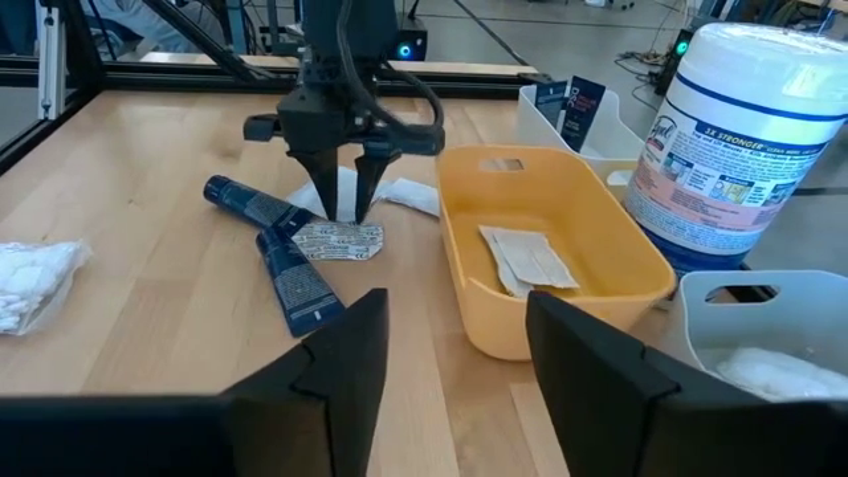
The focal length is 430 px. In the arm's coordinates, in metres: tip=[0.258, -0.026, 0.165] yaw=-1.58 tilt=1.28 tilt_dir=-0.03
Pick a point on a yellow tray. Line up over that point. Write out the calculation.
Yellow tray: pixel (510, 187)
Going straight down, the gripper lands: below the picture
Gap right in the picture ≈ 0.089 m
Gap up in the picture ≈ 0.303 m
Picture right, in the arm's axes = (cos(yaw), sin(yaw)) = (cos(-1.58), sin(-1.58)) = (-0.009, -1.000)
Picture up, in the arm's axes = (-sin(yaw), cos(yaw)) = (1.000, -0.009)
Move = gap right · picture right + gap up · picture up = 0.089 · (-0.009, -1.000) + 0.303 · (1.000, -0.009) = (0.302, -0.092) m
Goal = tip + move = (0.258, -0.026) + (0.302, -0.092) = (0.560, -0.118) m
Length of the move = √(0.302² + (-0.092)²) = 0.316 m
Lined up before moving (within 0.02 m)? 0.316 ≥ 0.02, so no
